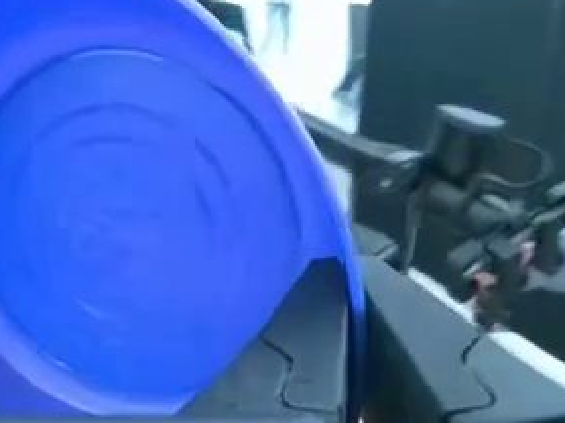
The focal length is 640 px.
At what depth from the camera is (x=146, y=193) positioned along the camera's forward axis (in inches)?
5.59

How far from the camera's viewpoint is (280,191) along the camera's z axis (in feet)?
0.437

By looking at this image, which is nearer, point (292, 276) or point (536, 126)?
point (292, 276)

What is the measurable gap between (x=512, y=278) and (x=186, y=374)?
53.8 cm

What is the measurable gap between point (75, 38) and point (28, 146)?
29mm

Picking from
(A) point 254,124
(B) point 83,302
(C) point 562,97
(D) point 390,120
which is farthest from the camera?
(D) point 390,120

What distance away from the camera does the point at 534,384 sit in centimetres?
6.5

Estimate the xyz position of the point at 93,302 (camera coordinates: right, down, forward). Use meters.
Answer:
(-0.044, 0.021, 0.150)

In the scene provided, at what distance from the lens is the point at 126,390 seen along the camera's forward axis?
153mm

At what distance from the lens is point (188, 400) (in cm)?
14.8

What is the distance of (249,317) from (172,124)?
0.045 metres

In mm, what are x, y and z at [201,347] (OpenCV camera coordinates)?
(-18, 30, 146)

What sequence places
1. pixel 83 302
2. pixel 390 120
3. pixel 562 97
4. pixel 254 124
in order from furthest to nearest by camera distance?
pixel 390 120 > pixel 562 97 > pixel 83 302 > pixel 254 124

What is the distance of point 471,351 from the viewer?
0.072 metres

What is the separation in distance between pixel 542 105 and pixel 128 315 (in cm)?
180.9

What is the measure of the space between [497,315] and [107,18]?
58.6cm

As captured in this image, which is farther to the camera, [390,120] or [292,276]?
[390,120]

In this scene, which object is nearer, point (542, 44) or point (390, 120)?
point (542, 44)

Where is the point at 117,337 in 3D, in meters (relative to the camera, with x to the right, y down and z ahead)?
(-0.038, 0.029, 0.151)

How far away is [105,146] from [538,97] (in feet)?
5.965

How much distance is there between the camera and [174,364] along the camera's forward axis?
148mm

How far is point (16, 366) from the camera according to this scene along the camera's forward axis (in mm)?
154

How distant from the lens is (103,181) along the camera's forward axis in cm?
14.3
